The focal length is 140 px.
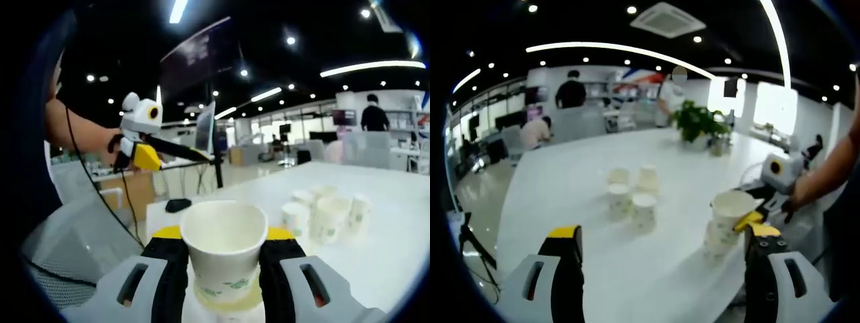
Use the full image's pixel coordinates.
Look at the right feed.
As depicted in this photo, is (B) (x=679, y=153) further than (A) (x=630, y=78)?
No

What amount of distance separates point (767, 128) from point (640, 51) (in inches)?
164.06

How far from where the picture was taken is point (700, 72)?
441.9cm

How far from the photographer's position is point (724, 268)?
0.734 feet

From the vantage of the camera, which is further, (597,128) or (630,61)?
(630,61)

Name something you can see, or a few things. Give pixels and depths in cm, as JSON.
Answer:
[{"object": "base cup", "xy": [715, 244], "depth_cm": 20.7}, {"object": "tabletop", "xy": [564, 182], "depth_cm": 46.4}]

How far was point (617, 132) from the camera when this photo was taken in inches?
106.23

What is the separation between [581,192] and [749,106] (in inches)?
225.29

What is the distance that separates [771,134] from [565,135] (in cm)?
342.4

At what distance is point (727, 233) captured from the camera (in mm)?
182

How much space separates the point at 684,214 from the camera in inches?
15.04

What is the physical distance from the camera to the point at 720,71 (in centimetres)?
453.1

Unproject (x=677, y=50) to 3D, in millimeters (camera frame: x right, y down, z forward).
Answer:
(587, -3667, 3469)

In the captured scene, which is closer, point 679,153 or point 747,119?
point 679,153

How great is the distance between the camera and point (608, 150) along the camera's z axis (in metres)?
0.796

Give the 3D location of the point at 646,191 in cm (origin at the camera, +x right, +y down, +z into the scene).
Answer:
(-3.2, 6.3, 34.8)

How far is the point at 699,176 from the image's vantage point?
0.591 m

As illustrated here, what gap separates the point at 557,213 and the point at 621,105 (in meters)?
5.193
